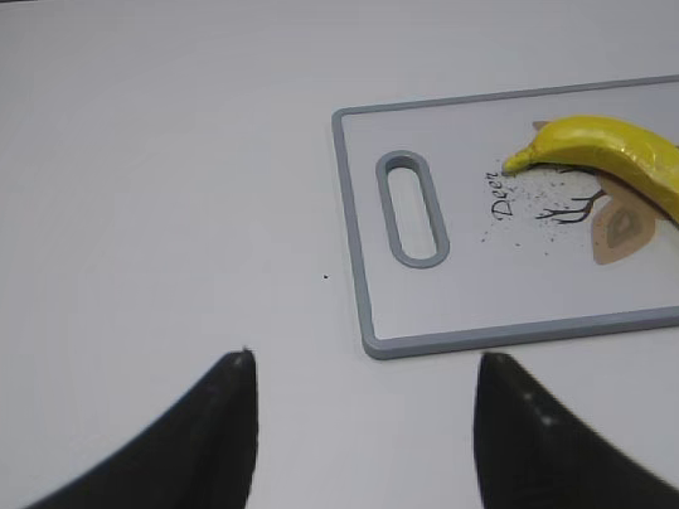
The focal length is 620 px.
1. Which one is closer up, the surface at (611,421) or the surface at (601,39)? Answer in a sentence.
Between the surface at (611,421) and the surface at (601,39), the one that comes first in depth is the surface at (611,421).
2. Which one is closer up, the surface at (311,175) or the surface at (435,369)? Answer in a sentence.
Between the surface at (311,175) and the surface at (435,369), the one that comes first in depth is the surface at (435,369).
3. Which one is closer up, the surface at (87,294) or the surface at (330,20)? Answer in a sentence.
Between the surface at (87,294) and the surface at (330,20), the one that comes first in depth is the surface at (87,294).
